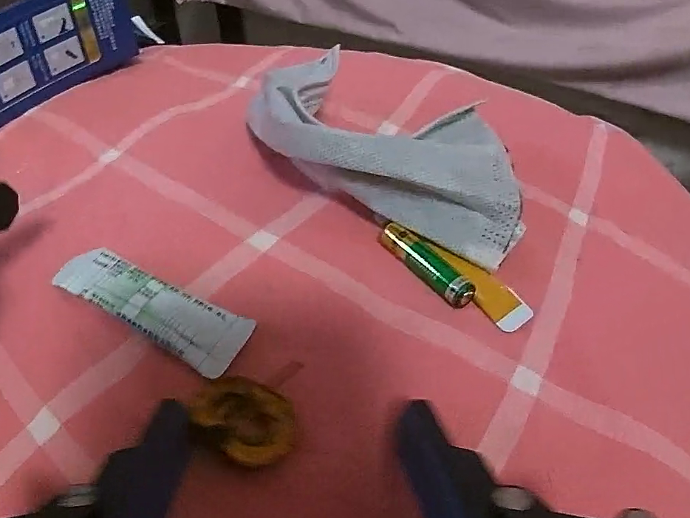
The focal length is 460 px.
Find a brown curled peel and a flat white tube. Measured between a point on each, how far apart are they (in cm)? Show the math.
Brown curled peel: pixel (247, 420), depth: about 11.9 cm
Flat white tube: pixel (155, 309), depth: about 14.2 cm
Gap in the image plane: about 4.3 cm
Depth gap = 14.2 - 11.9 = 2.3 cm
Total distance = sqrt(gap in the image plane^2 + depth gap^2) = sqrt(4.3^2 + 2.3^2) = 4.9 cm
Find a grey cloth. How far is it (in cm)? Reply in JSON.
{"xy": [389, 160], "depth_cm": 15.8}
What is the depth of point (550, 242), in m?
0.163
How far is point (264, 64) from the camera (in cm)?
27.5
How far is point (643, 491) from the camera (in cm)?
9.3
